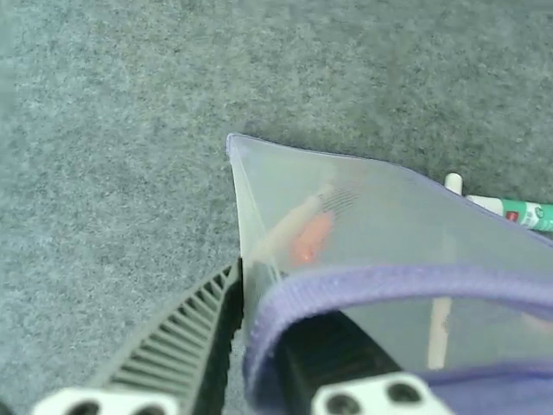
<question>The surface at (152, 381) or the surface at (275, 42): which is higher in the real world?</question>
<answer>the surface at (152, 381)</answer>
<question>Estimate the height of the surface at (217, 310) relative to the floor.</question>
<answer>179 millimetres</answer>
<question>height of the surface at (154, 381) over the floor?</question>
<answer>204 millimetres</answer>
